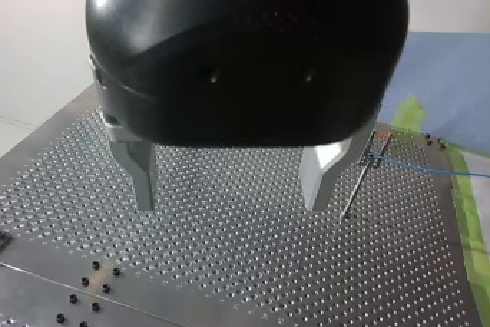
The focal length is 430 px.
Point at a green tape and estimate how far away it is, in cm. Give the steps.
Pixel: (410, 116)
Opposite edges: (405, 130), (417, 99)
Span in pixels = √((417 − 405)² + (130 − 99)²) = 33 px
True span ≈ 7.6 cm
Distance from the camera = focal length × true span ÷ span in pixels = 430 × 7.6 ÷ 33 = 99.0 cm
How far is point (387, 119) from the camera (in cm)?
123.8
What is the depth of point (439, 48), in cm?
130.9
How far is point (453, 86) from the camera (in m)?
1.244
